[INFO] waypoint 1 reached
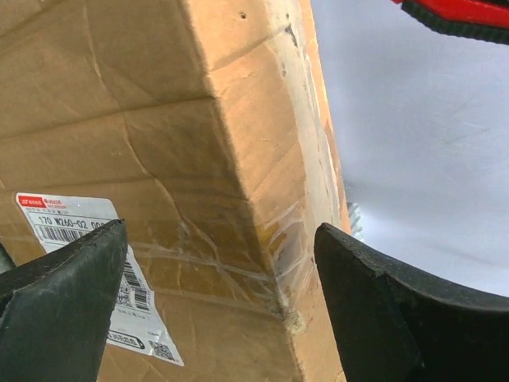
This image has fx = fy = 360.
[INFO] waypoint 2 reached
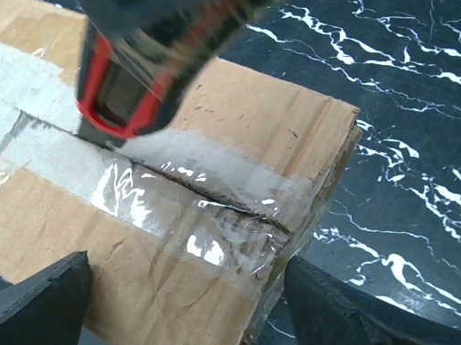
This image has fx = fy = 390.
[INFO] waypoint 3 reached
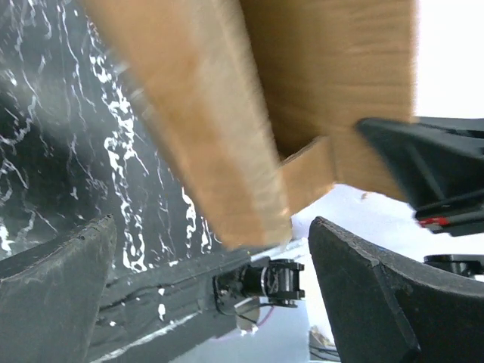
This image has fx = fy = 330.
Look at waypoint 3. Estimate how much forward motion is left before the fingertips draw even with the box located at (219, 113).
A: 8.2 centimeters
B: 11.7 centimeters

A: 8.2 centimeters

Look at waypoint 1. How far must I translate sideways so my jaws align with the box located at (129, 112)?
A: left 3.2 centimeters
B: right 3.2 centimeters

A: left 3.2 centimeters

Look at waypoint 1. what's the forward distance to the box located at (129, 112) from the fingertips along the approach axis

2.1 centimeters

